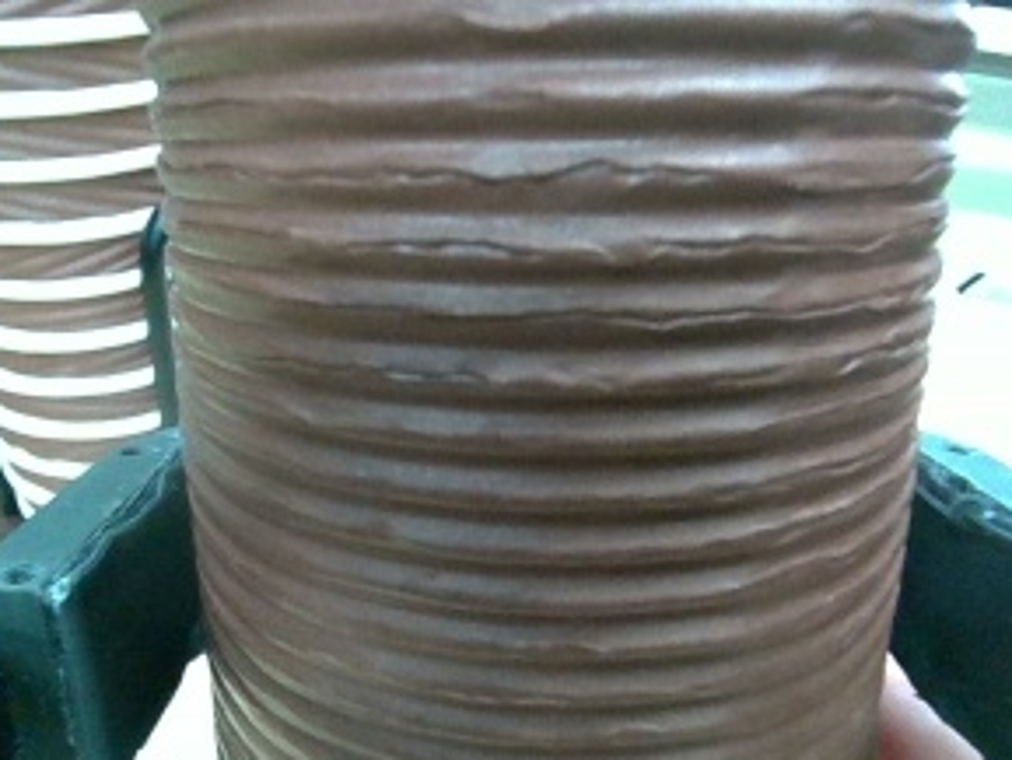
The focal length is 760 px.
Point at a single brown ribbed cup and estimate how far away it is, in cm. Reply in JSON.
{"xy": [555, 436], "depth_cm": 5.0}
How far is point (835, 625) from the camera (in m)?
0.062
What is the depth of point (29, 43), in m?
0.150
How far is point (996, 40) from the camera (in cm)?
117.5
